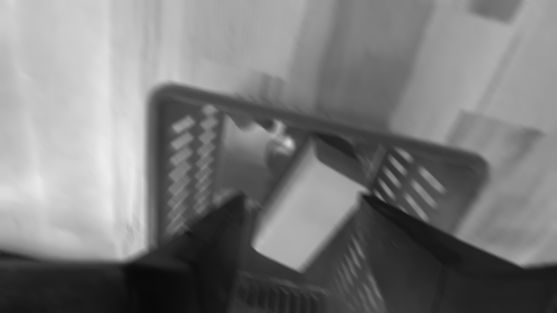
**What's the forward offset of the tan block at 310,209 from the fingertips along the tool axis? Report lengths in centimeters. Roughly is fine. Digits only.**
2

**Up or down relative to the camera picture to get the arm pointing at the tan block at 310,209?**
down

